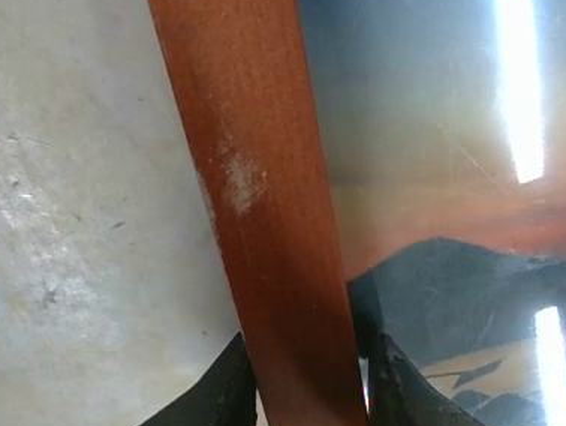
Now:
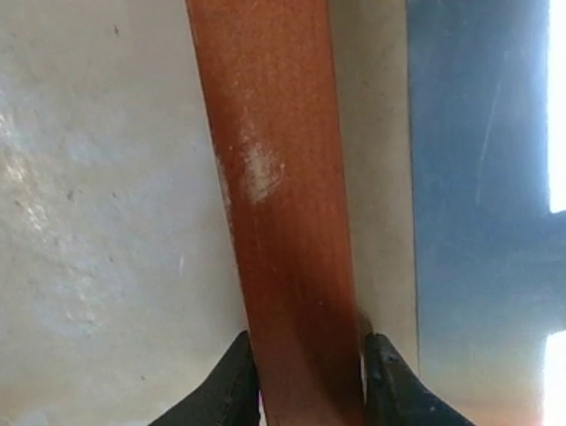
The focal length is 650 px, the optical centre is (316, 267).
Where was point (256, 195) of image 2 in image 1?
moved
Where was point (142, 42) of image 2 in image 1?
out of view
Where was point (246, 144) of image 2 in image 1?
moved
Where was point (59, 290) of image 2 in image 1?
out of view
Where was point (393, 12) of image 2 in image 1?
out of view
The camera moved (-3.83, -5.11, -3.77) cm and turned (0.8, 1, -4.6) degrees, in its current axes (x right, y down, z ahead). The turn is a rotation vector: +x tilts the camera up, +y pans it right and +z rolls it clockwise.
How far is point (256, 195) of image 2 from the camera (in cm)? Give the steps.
Match in image 1: it moved, so can't triangulate
Depth by eye ~ 11.3 cm
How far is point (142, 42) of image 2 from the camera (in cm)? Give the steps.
Match in image 1: out of view, so can't triangulate
Depth by eye ~ 11.8 cm
